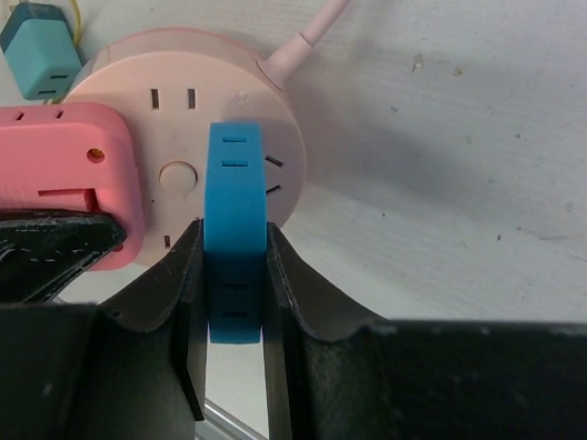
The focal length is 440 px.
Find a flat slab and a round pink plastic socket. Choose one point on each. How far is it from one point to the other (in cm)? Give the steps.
Flat slab: at (237, 185), depth ~ 12.2 cm
Round pink plastic socket: at (198, 90), depth ~ 15.2 cm
Offset across the image ~ 3.5 cm
Depth offset = 15.2 - 12.2 = 3.0 cm
Straight-line distance = sqrt(offset across the image**2 + depth offset**2) = sqrt(3.5**2 + 3.0**2) = 4.6 cm
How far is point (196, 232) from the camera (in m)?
0.13
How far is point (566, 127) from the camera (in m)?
0.15
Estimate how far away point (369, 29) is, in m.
0.17
